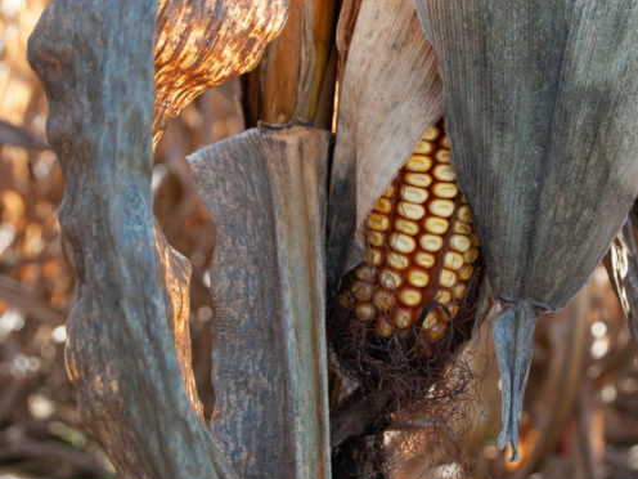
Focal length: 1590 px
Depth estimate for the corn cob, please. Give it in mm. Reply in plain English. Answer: 397 mm.
